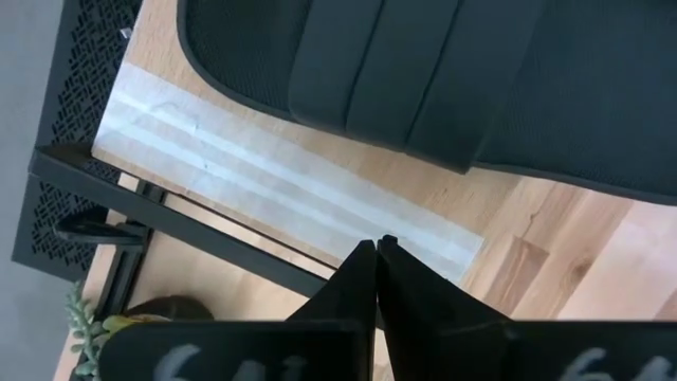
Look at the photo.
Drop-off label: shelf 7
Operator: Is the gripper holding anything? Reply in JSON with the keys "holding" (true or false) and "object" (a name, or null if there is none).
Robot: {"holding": false, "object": null}
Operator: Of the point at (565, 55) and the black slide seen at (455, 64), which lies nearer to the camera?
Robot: the black slide seen at (455, 64)
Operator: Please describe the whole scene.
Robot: A black item with a rounded end and a wide grooved band, which looks like a slide sandal, lies on a light wooden surface beside a pale, see-through strip. The dark tips of a gripper come in from the bottom. On the left are a black frame, a black panel with a cut-out pattern and part of a green plant.
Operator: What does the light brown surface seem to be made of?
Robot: Wood, or a wood-look material
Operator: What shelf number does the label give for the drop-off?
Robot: Shelf 7
